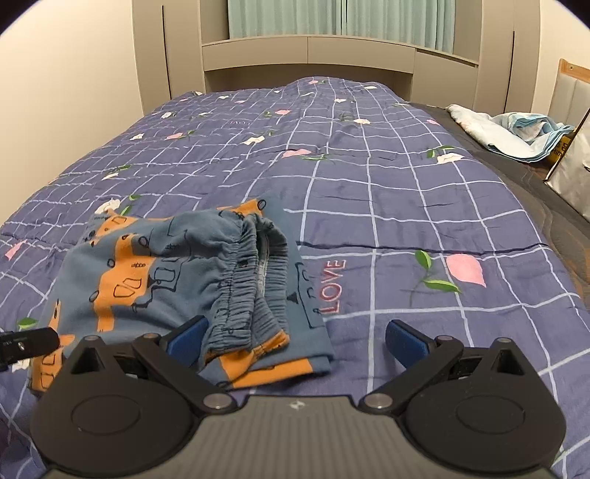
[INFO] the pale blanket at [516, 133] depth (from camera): 69.5 cm.
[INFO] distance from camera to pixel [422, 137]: 43.7 cm.
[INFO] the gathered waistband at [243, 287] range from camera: 16.0 cm.
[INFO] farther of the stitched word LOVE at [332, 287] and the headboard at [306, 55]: The headboard.
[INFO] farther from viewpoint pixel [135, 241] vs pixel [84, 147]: Pixel [84, 147].
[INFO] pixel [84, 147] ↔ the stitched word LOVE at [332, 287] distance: 171.0 cm.
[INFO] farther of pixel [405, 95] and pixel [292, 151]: Pixel [405, 95].
